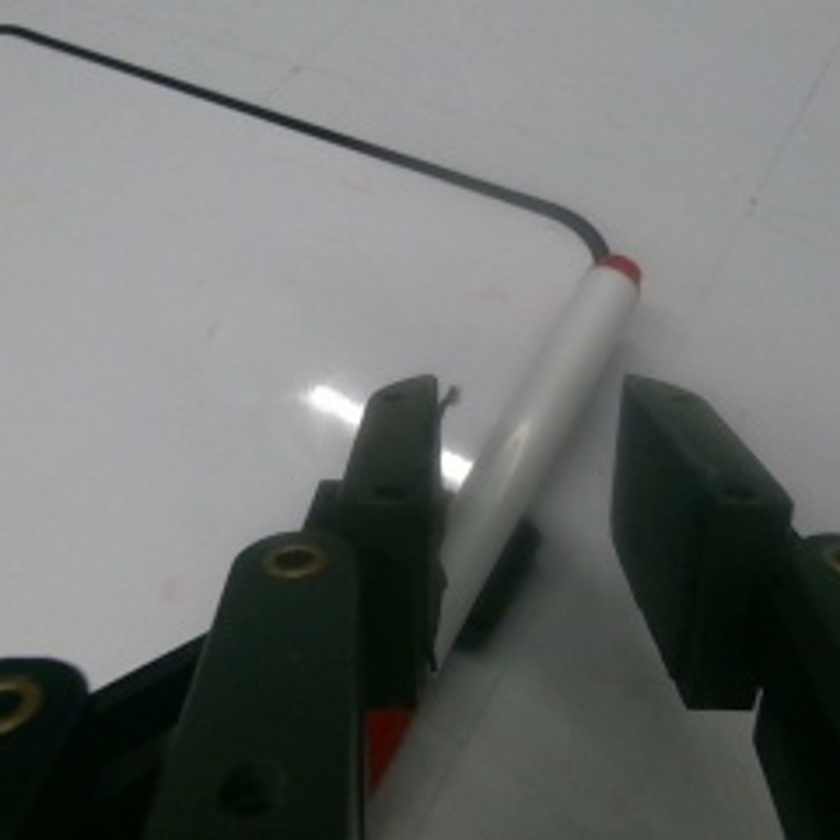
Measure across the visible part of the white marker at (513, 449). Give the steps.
True span ≈ 1.0 cm
Endpoints: (492, 438), (547, 468)
Span in the image = √((547 - 492)² + (468 - 438)²) = 63 px
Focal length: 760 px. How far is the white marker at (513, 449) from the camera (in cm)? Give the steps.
Depth = focal length × true span / span in the image = 760 × 1.0 / 63 = 12.1 cm
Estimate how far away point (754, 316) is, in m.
0.14
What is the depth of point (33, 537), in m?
0.12
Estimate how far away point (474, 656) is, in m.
0.11
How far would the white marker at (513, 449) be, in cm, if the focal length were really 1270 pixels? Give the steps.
Depth = focal length × true span / span in the image = 1270 × 1.0 / 63 = 20.2 cm
